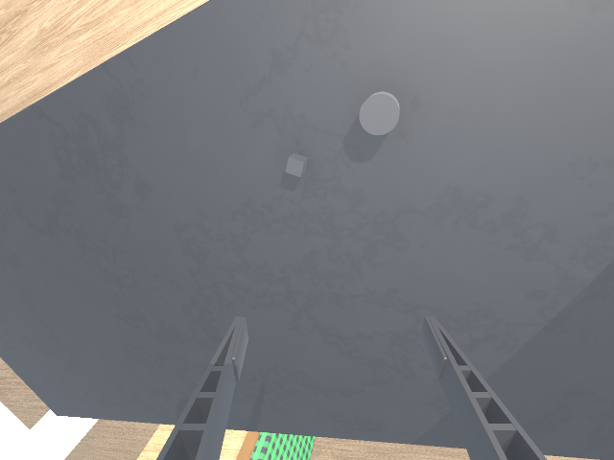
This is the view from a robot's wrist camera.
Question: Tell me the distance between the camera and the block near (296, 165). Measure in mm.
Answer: 359

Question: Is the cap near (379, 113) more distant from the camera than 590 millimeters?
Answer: No

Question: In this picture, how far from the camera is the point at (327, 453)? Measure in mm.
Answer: 2041

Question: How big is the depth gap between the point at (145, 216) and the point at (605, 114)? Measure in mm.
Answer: 208

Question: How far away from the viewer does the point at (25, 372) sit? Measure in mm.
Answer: 895

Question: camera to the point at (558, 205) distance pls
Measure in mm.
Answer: 323

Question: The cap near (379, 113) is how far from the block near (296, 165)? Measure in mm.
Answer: 107

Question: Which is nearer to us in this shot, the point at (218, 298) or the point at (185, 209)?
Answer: point at (185, 209)

